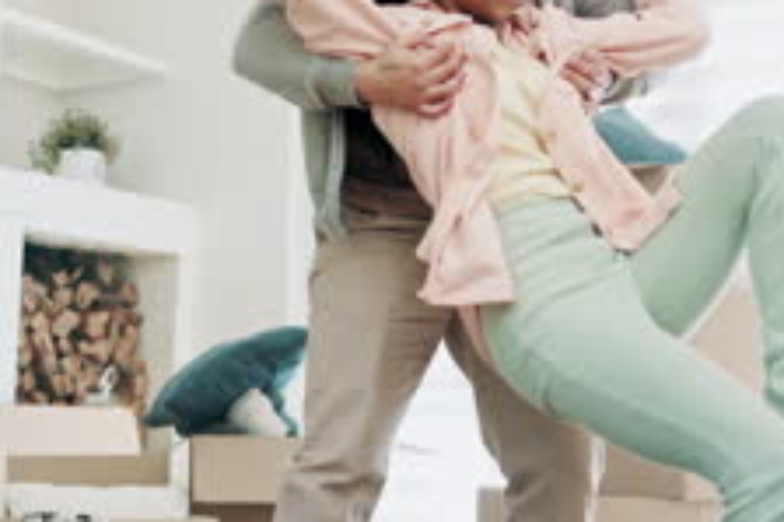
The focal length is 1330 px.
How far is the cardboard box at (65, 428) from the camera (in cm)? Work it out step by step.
Edge pixels: (6, 430), (140, 431)
Real size: about 34.4 cm
Size in the image = sqrt((140 - 6)^2 + (431 - 430)^2) = 134 px
Distance from the camera = focal length * real size / size in the image = 1330 * 34.4 / 134 = 341.4 cm
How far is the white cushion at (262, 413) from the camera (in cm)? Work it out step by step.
Edge pixels: (228, 426), (288, 426)
Real size: about 12.1 cm
Size in the image = 288 - 228 = 60 px
Distance from the camera = focal length * real size / size in the image = 1330 * 12.1 / 60 = 268.2 cm
